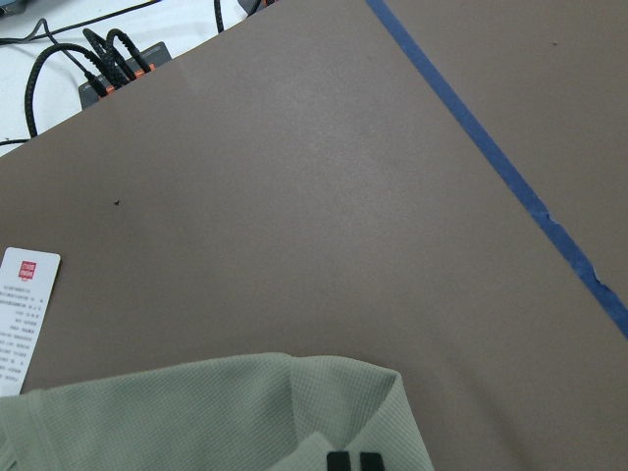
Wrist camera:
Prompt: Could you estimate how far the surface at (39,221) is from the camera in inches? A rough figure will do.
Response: 12

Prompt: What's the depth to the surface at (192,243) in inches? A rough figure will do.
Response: 11

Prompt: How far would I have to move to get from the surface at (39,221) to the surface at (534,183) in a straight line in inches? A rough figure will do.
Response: 12

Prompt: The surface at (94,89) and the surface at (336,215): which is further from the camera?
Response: surface at (94,89)

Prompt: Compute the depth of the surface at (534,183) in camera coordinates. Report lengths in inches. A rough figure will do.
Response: 10

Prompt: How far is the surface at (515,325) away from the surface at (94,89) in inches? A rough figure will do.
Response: 15

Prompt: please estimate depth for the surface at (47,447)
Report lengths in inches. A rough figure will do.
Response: 10

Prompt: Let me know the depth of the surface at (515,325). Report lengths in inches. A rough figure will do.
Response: 9

